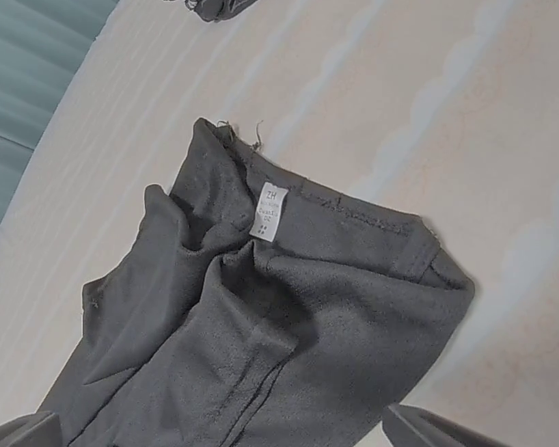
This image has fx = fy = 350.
Operator: Checking: how far is the spot at x=206, y=336 from my camera right now?
Robot: roughly 0.15 m
Operator: What's the 3D distance the spot at x=111, y=325 to the spot at x=206, y=336?
Robot: roughly 0.14 m
Operator: Which object has the greater depth, the spot at x=258, y=5 or the spot at x=111, y=325?
Robot: the spot at x=258, y=5
Operator: What distance is the spot at x=469, y=279 from the camera at?
Robot: roughly 0.12 m
Operator: I want to know how far the spot at x=38, y=296 is from the camera.
Robot: roughly 0.48 m
